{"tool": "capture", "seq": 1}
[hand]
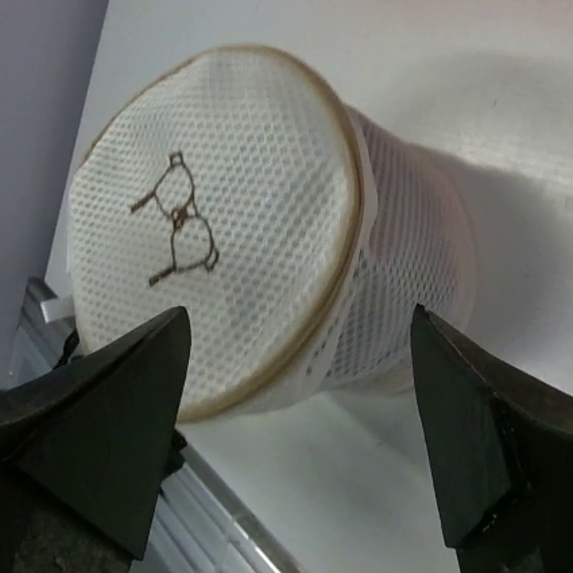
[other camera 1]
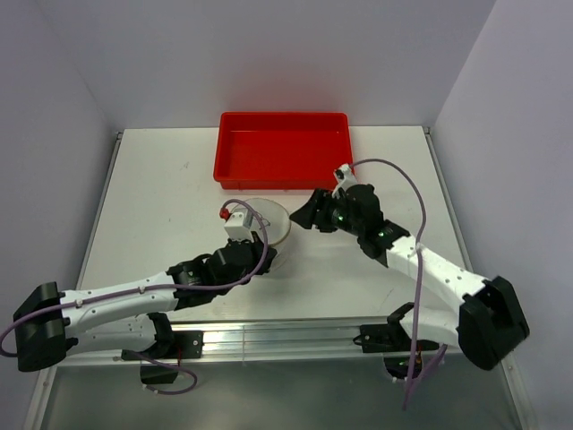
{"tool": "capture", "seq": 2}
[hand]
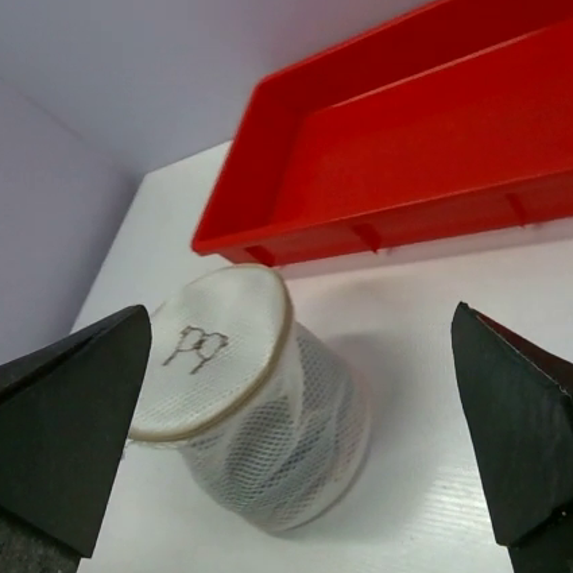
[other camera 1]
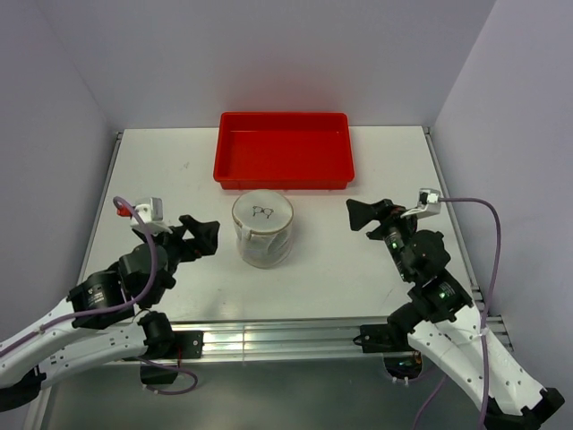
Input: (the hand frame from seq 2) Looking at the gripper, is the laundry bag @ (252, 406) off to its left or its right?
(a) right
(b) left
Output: (b) left
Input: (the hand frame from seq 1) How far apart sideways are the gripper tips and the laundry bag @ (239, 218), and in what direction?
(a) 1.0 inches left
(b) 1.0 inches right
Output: (a) 1.0 inches left
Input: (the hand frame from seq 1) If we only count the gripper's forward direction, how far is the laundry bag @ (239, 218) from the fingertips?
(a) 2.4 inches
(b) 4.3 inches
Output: (a) 2.4 inches
